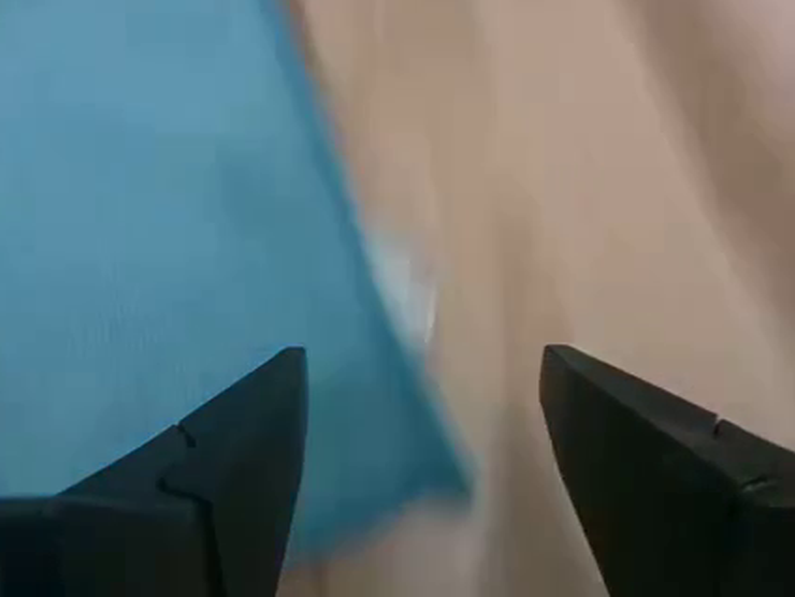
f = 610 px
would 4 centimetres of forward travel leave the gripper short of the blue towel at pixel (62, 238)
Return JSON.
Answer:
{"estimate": false}
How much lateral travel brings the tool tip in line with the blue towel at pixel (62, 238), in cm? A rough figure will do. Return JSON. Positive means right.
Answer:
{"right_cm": -8}
